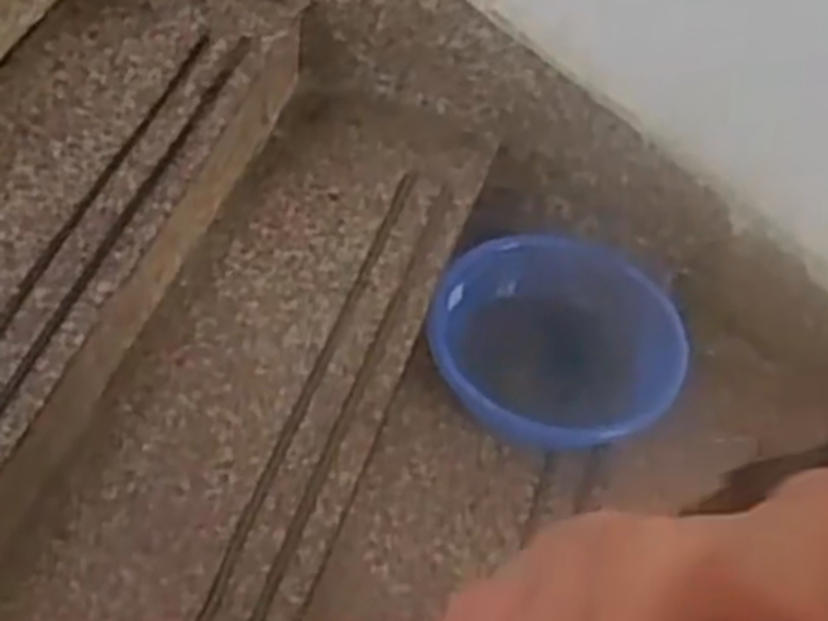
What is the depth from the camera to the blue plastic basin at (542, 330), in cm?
147.6
